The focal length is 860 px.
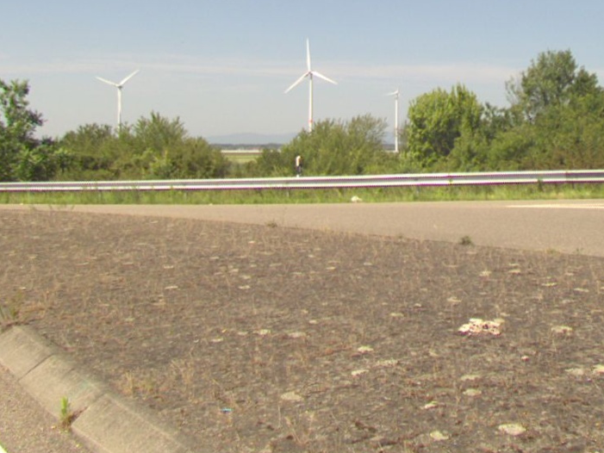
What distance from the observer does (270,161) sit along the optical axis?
2293 inches

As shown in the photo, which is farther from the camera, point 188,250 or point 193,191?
point 193,191

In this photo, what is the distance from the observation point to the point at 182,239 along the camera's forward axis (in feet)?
34.1

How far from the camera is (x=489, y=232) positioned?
11718 mm

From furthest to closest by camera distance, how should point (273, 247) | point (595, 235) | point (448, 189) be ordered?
point (448, 189)
point (595, 235)
point (273, 247)

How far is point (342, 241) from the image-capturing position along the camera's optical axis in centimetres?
994

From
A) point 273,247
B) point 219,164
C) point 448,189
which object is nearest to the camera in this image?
point 273,247

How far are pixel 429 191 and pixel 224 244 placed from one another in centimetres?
1305

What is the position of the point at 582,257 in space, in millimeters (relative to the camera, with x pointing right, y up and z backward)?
(3028, -317, -9200)

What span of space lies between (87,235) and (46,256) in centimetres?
170

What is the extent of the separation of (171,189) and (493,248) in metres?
18.1

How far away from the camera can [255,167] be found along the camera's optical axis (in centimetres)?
5778

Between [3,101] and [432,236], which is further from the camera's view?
[3,101]

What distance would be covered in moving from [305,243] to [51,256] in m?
2.82

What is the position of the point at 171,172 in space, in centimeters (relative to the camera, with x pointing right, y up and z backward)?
(-489, 203, -3307)

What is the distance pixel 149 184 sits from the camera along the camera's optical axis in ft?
107

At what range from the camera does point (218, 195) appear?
2982cm

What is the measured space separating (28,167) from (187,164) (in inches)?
515

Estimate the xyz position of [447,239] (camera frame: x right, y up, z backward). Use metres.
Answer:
(1.87, -0.15, -10.99)

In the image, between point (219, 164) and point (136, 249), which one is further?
point (219, 164)

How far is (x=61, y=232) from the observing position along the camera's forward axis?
474 inches

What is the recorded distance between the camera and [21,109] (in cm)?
4058

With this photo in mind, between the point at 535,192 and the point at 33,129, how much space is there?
27.3 meters
